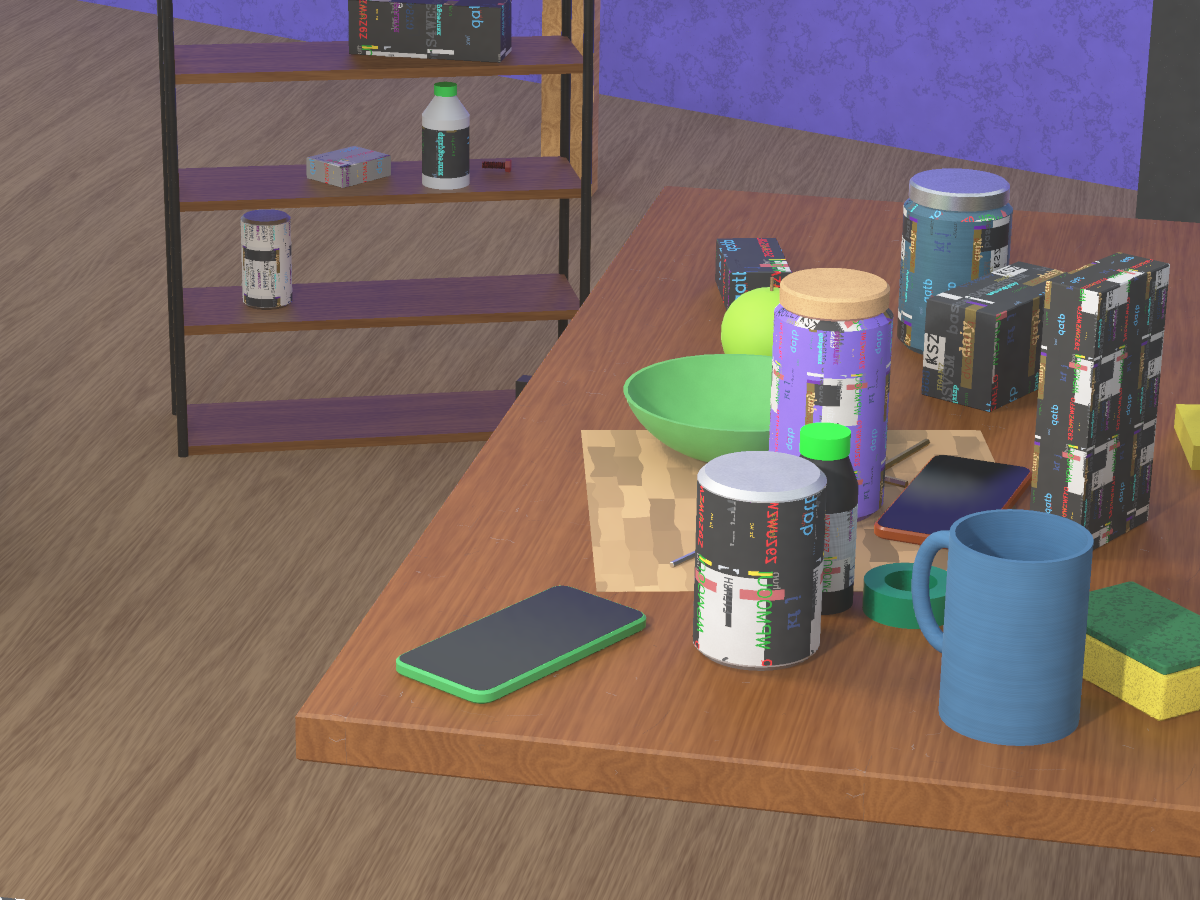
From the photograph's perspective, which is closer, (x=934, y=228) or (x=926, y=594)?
(x=926, y=594)

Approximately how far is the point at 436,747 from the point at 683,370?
53.1 centimetres

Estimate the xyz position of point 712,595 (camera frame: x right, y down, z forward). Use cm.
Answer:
(6.4, 8.3, 169.0)

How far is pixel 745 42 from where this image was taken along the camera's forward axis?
5615mm

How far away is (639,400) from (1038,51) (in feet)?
11.091

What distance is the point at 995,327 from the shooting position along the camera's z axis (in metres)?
2.092

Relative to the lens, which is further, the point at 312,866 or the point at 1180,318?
the point at 312,866

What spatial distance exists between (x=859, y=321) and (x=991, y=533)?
0.255 meters

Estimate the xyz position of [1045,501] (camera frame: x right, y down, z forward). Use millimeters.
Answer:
(281, 32, 1865)

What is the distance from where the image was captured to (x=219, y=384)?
419.2 cm

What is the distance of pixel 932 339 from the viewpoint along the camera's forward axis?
6.985ft

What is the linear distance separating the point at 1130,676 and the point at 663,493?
15.99 inches

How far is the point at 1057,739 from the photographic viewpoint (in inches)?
63.73

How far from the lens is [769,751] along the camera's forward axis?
1.601 m

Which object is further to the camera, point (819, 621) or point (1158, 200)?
point (1158, 200)

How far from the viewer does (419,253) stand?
15.770ft

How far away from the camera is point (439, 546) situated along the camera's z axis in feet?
6.118

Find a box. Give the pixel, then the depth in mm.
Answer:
[986, 338], 2099 mm
